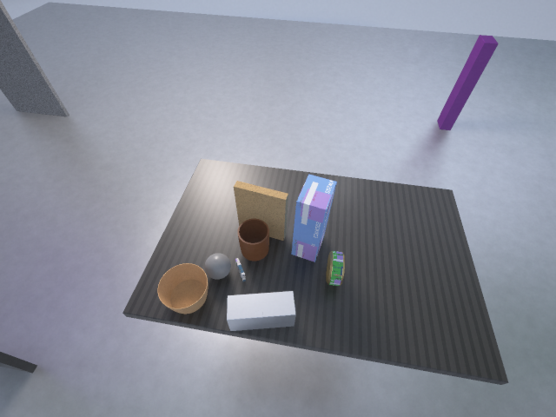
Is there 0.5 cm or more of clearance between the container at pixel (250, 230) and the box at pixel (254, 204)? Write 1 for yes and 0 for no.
1
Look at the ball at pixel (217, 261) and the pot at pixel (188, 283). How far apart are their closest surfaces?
~0.9 cm
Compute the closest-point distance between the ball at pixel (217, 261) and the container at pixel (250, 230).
~4.3 cm
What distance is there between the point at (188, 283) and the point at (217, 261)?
~10.8 cm
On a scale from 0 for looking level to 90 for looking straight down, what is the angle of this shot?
~50°
